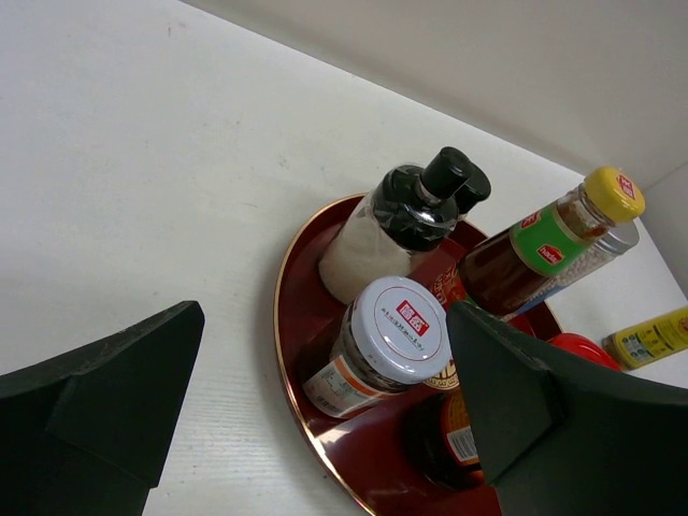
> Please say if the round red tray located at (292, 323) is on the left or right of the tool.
Easy: left.
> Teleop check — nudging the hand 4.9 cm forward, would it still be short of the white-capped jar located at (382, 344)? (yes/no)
No.
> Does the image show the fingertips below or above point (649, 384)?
The fingertips appear above point (649, 384) in the image.
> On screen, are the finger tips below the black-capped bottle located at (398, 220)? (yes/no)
Yes.
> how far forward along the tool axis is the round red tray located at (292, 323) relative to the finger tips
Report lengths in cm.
Close to 8.2 cm.
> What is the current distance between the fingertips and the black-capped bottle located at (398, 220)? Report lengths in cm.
My estimate: 13.3 cm.
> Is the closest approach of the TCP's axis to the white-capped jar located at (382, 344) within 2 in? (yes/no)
No.
